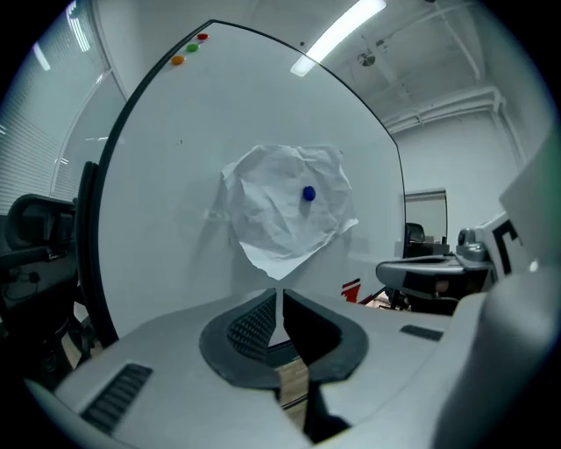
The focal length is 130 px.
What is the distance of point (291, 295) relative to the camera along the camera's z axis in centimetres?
9.2

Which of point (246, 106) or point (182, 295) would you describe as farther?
point (246, 106)

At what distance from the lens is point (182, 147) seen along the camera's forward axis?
14.8 cm

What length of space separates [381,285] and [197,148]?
738mm

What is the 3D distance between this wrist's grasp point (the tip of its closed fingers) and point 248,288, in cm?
11.2

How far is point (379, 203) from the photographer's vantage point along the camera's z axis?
1.376ft

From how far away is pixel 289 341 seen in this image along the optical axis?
0.750ft

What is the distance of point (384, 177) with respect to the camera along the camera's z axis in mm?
465

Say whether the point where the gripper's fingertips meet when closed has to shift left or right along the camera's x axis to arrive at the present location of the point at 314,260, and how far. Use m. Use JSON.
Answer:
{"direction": "right", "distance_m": 0.062}

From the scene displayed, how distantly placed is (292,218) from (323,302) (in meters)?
0.163

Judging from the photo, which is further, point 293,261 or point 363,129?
point 363,129

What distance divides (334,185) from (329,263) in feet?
0.583

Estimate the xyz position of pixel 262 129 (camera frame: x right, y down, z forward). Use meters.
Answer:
(-0.031, -0.170, 0.206)

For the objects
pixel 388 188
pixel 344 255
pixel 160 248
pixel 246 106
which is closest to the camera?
pixel 160 248

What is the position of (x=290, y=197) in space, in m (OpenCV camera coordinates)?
(0.019, -0.046, 0.229)

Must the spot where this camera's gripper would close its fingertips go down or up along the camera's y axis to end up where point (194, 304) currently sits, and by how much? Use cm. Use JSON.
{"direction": "down", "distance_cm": 6.3}

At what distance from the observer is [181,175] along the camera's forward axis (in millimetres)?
150

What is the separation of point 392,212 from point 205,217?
70.5 centimetres

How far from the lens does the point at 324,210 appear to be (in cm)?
27.0

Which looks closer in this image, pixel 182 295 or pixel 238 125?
pixel 182 295

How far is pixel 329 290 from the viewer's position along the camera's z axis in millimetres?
283

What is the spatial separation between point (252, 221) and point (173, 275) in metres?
0.136

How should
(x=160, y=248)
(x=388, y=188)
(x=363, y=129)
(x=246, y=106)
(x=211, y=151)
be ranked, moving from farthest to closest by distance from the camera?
1. (x=388, y=188)
2. (x=363, y=129)
3. (x=246, y=106)
4. (x=211, y=151)
5. (x=160, y=248)

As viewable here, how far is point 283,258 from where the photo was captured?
0.217 m

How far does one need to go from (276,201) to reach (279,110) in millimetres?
198

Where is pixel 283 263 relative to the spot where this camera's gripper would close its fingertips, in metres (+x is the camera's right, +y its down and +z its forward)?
(-0.002, 0.012, 0.102)

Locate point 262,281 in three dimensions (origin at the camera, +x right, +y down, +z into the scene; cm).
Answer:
(-2.8, 9.3, 20.5)
